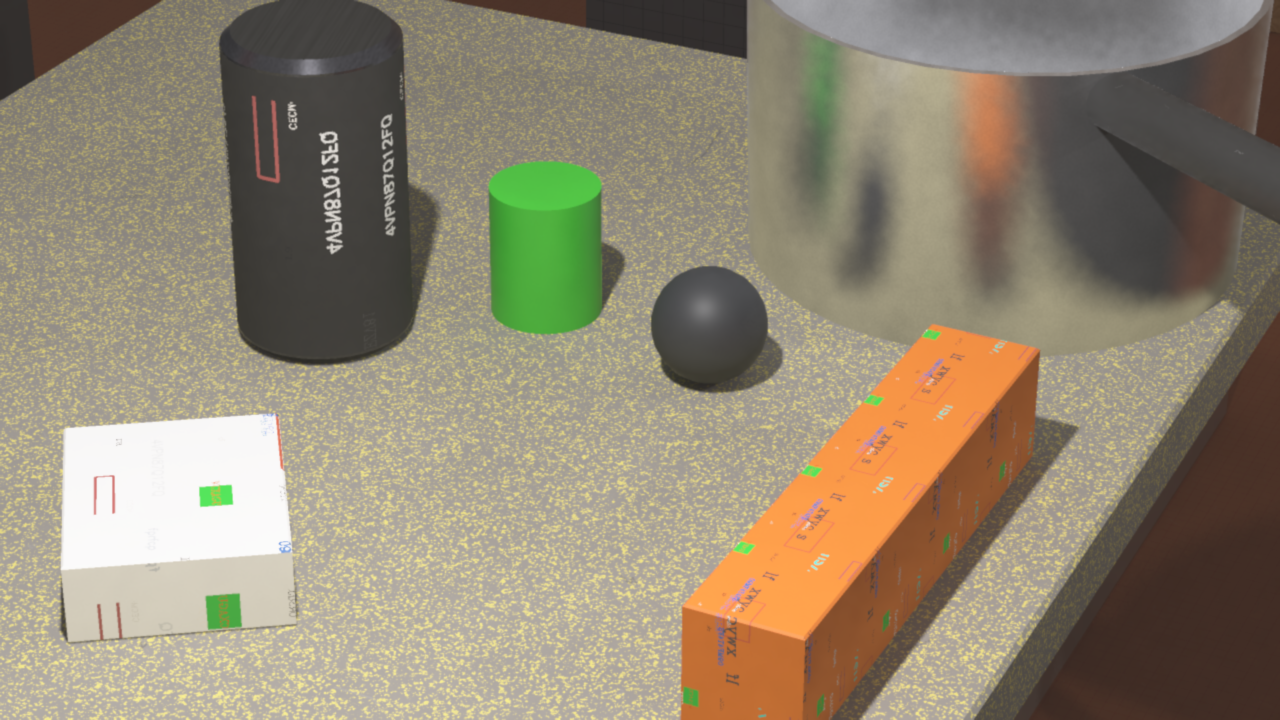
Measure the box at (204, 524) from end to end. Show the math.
True size: about 7.2 cm
Edge pixels: (62, 535), (288, 518)
Apparent size = sqrt((288 - 62)^2 + (535 - 518)^2) = 227 px
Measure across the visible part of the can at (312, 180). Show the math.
True size: about 6.5 cm
Edge pixels: (228, 184), (407, 177)
Apparent size = sqrt((407 - 228)^2 + (184 - 177)^2) = 179 px
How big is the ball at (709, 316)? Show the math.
True size: about 4.2 cm
Edge pixels: (709, 266), (709, 383)
Apparent size = 383 - 266 = 117 px
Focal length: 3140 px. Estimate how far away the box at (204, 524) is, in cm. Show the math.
Distance from the camera = focal length * true size / apparent size = 3140 * 7.2 / 227 = 99.6 cm
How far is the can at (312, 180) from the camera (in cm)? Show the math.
Distance from the camera = focal length * true size / apparent size = 3140 * 6.5 / 179 = 114.0 cm
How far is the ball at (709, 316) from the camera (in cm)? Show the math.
Distance from the camera = focal length * true size / apparent size = 3140 * 4.2 / 117 = 112.7 cm
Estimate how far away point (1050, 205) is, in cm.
113.5
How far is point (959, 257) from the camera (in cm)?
114.9
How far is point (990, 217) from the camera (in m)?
1.139
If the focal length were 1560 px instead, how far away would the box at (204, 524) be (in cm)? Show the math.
Distance from the camera = focal length * true size / apparent size = 1560 * 7.2 / 227 = 49.5 cm
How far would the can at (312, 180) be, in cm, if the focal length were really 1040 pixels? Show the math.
Distance from the camera = focal length * true size / apparent size = 1040 * 6.5 / 179 = 37.8 cm
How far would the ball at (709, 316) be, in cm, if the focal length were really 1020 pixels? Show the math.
Distance from the camera = focal length * true size / apparent size = 1020 * 4.2 / 117 = 36.6 cm
